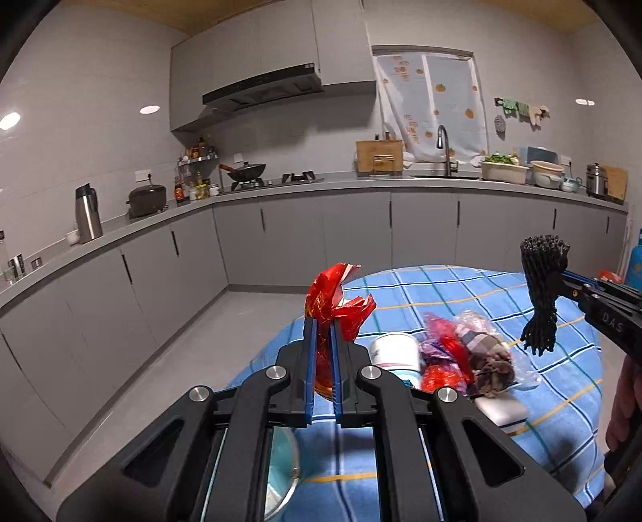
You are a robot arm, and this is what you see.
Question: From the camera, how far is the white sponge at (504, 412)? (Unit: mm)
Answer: 175

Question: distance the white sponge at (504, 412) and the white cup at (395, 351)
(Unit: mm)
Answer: 156

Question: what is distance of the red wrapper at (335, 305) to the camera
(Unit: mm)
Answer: 124

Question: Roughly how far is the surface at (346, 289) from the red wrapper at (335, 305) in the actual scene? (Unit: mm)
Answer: 422

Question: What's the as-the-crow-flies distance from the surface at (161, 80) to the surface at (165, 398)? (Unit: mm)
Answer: 2476

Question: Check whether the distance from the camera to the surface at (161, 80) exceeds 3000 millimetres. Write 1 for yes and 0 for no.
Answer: 0

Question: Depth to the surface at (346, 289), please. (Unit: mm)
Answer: 542

